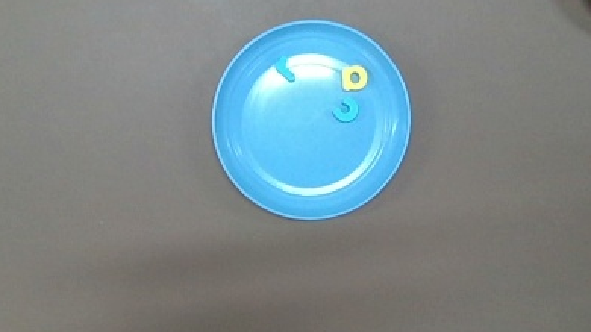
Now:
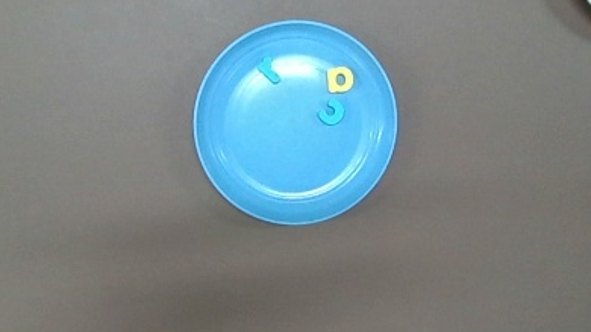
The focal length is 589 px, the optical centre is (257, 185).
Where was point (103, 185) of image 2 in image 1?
[124, 182]
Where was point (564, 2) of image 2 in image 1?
[575, 2]
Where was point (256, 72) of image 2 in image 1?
[273, 71]
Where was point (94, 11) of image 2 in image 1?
[117, 13]
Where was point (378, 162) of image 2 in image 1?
[392, 159]
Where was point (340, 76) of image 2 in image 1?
[354, 75]
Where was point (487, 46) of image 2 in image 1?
[499, 45]
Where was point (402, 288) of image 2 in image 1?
[417, 285]
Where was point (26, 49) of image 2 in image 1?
[52, 50]
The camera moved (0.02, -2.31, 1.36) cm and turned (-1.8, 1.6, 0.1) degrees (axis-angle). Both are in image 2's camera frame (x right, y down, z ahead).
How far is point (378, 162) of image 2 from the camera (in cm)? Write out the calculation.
Same point in image 1: (392, 159)
Lens distortion: small
Corrected for the turn = (392, 159) rotated by (1.8, -1.6, -0.1) degrees = (375, 140)
Shift in y = 140 − 162 = -22 px
Pixels from centre = 140 − 185 = -45 px
Depth = (focal length × move down − pixels from centre × move ahead) ÷ shift = (589 × (-2.31) − (-45) × 1.36) ÷ (-22) = (-1360.59 − (-61.2)) ÷ (-22) = -1299.39 ÷ (-22) = 59.1 cm
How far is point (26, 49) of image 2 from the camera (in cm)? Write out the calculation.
Same point in image 1: (52, 50)
Lens distortion: small
Corrected for the turn = (52, 50) rotated by (1.8, -1.6, -0.1) degrees = (31, 29)
Shift in y = 29 − 49 = -20 px
Pixels from centre = 29 − 185 = -156 px
Depth = (focal length × move down − pixels from centre × move ahead) ÷ shift = (589 × (-2.31) − (-156) × 1.36) ÷ (-20) = (-1360.59 − (-212.16)) ÷ (-20) = -1148.43 ÷ (-20) = 57.4 cm
